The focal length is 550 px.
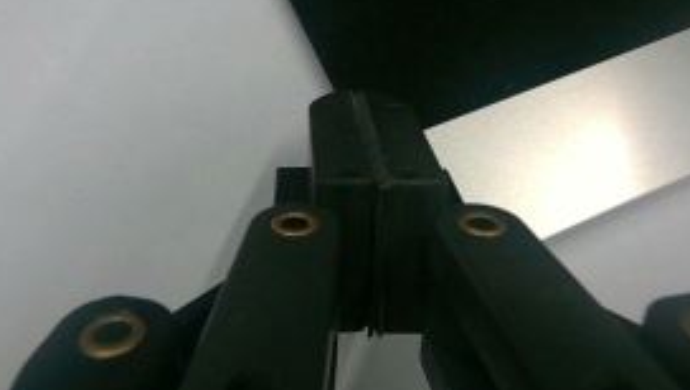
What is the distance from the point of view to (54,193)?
0.361 feet

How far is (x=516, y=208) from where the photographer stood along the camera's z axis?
0.100m

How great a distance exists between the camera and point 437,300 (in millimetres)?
78

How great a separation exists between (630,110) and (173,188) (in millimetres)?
92

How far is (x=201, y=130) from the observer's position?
0.383ft

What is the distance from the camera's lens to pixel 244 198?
0.111 m

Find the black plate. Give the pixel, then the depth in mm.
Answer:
(445, 24), 115 mm

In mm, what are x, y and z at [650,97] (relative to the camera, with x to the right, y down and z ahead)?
(60, -19, 110)

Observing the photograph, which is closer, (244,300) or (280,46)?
(244,300)

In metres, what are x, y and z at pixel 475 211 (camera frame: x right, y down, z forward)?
(0.018, 0.002, 0.078)

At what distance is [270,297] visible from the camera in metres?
0.062

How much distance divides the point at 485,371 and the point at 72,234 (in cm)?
8.2

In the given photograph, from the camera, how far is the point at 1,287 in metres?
0.102

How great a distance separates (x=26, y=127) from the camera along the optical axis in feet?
0.378

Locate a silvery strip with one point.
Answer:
(645, 115)

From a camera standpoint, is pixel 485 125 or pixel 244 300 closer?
pixel 244 300

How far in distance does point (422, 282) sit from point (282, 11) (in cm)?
7.9

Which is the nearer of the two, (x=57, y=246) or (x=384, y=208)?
(x=384, y=208)

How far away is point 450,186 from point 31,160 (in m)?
0.086
